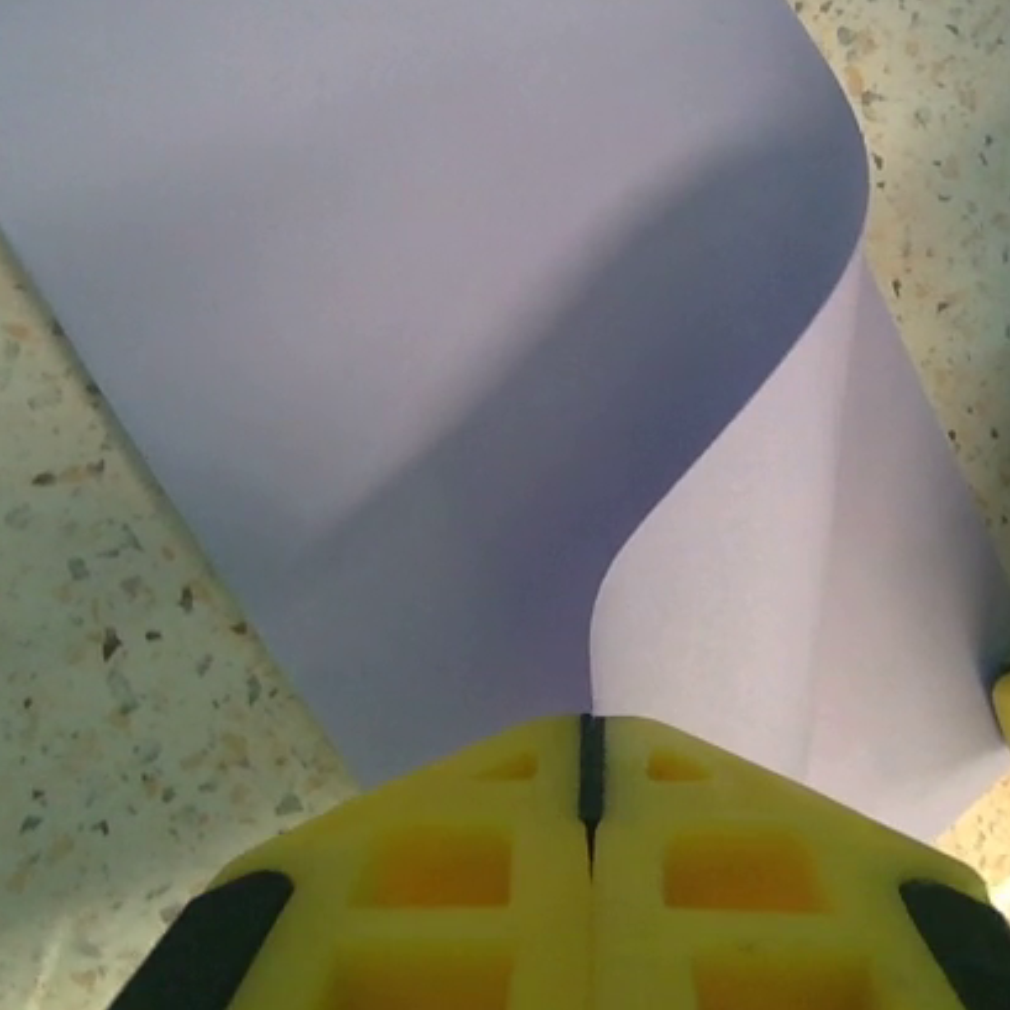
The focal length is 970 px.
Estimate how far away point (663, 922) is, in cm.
5.8
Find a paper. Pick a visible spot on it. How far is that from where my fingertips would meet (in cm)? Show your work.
Where the fingertips would meet: pixel (593, 771), depth: about 9.3 cm
Paper: pixel (418, 166), depth: about 11.7 cm
Ahead = object depth - fingertip depth = 11.7 - 9.3 = 2.4 cm
Right of the fingertips: about -2.1 cm
Down from the fingertips: about -6.5 cm
Straight-line distance = sqrt(ahead^2 + right^2 + down^2) = sqrt(2.4^2 + (-2.1)^2 + (-6.5)^2) = 7.2 cm
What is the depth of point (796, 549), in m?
0.14
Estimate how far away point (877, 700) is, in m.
0.14
